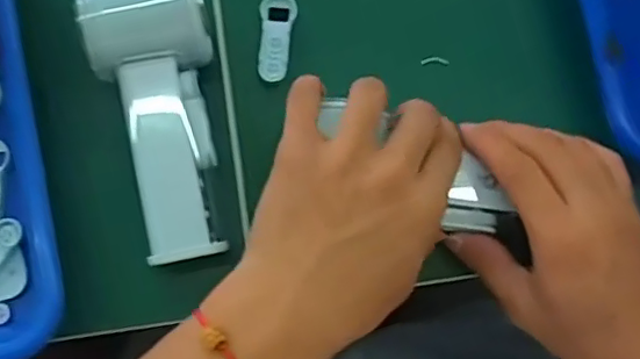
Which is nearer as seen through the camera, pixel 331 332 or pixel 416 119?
pixel 331 332

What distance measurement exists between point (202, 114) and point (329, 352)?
0.135 m

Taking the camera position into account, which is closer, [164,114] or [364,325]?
[364,325]

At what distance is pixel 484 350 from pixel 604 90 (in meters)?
0.170

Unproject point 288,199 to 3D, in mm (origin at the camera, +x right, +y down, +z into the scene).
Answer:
(-13, 8, 273)

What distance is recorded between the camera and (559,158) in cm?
31.6

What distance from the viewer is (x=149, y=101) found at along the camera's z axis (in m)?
0.323

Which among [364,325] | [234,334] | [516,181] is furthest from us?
[516,181]

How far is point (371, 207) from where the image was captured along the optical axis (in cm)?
27.3

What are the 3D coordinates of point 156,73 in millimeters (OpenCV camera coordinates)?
(-81, -52, 322)

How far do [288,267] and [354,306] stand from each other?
32 millimetres

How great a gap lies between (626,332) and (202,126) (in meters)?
0.213

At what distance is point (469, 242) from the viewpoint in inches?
13.14

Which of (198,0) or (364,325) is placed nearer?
(364,325)

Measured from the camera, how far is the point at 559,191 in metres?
0.309

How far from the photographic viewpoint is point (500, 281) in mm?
324

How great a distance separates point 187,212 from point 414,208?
11.2 centimetres

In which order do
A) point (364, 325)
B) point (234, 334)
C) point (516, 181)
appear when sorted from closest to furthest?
point (234, 334)
point (364, 325)
point (516, 181)

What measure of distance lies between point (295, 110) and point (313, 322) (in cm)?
9.0

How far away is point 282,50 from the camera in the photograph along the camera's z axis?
14.23 inches

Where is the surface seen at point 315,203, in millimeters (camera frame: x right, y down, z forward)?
(-2, 10, 272)

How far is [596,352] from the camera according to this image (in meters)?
0.301

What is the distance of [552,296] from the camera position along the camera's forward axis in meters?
0.305
